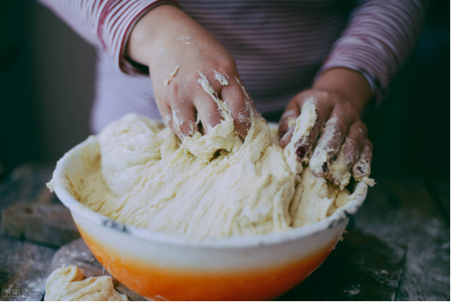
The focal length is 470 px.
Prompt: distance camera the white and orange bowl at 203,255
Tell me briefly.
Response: About 0.470 m from the camera.

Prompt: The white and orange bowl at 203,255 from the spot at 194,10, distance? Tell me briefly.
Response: It comes to 0.439 m.

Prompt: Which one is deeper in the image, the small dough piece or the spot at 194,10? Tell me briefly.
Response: My answer is the spot at 194,10.

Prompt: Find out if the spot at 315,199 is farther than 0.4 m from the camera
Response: Yes

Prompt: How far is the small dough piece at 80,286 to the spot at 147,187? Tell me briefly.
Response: About 0.145 m.

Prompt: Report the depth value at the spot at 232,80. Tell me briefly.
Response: The depth is 0.576 m.

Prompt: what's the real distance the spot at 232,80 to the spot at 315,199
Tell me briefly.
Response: Best guess: 0.176 m.

